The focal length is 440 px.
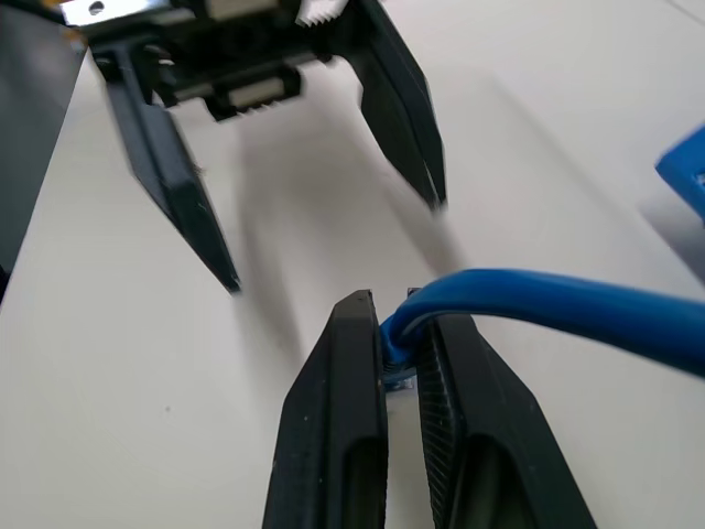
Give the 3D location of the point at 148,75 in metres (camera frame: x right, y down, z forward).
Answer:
(-0.059, -0.056, 0.127)

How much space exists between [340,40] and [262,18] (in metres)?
0.032

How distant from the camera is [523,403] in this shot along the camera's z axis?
0.064 metres

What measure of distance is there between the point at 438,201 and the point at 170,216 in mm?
80

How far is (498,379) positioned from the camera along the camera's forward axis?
0.218 ft

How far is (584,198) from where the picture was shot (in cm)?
21.0

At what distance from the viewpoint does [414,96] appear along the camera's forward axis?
14.1cm

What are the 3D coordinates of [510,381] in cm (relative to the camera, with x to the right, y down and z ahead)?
(2.5, 1.8, 6.6)

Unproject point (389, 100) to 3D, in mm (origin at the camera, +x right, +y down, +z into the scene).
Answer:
(15, -56, 148)

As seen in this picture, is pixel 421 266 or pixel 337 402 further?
pixel 421 266

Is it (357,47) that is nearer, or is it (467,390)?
(467,390)

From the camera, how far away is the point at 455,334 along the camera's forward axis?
0.240ft

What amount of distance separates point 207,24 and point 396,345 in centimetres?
11.5

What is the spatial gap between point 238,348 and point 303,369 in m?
0.107

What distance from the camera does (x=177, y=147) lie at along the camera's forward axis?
122mm

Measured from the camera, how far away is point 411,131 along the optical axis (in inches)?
5.43

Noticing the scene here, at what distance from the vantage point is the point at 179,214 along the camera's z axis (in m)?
0.116

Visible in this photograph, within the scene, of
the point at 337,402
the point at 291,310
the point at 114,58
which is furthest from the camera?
the point at 291,310

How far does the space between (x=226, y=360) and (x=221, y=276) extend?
0.181ft

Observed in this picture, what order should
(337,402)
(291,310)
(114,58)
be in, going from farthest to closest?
(291,310)
(114,58)
(337,402)

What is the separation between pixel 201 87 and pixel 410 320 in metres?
0.116

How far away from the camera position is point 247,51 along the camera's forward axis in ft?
0.473
